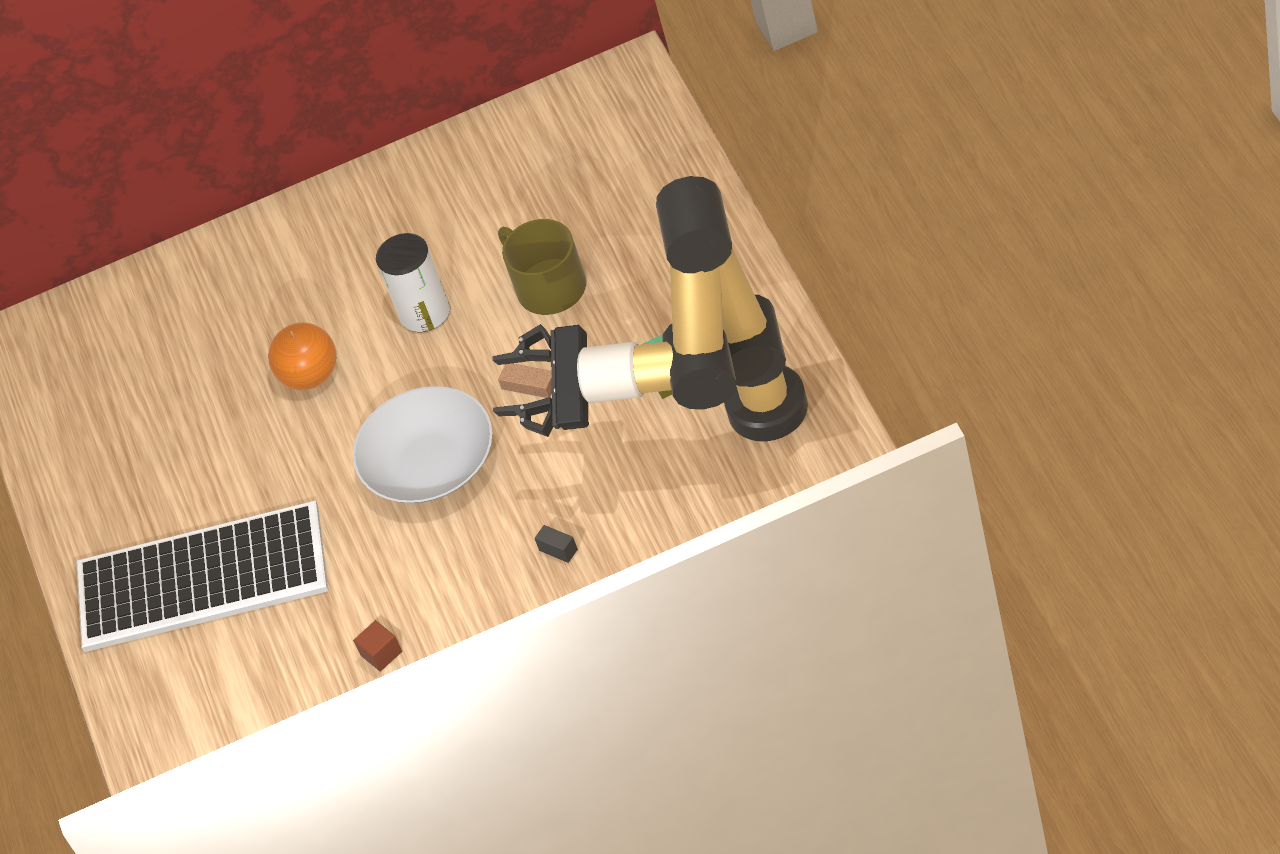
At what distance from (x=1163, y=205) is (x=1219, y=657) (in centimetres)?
84.6

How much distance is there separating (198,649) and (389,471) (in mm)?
316

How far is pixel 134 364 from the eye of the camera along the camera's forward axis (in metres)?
4.130

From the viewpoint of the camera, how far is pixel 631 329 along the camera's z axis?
400.3cm

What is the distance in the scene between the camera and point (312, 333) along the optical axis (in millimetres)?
4005

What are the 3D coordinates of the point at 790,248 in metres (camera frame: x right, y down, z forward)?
(0.241, -0.286, 5.232)

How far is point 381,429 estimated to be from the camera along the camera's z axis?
3958 mm

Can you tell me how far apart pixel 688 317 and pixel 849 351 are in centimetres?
146.1

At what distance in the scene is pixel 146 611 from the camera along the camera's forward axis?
12.706ft

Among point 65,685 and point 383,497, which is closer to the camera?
point 383,497

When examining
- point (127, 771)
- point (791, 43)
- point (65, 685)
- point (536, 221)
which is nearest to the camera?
point (127, 771)

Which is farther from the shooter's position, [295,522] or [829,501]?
[295,522]

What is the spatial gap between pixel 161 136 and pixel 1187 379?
1668mm

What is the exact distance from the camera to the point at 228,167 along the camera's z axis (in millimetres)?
4198

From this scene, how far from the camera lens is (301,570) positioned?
3.864m

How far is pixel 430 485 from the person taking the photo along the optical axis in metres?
3.915

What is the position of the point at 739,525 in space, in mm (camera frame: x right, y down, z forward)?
(104, 103, 3396)
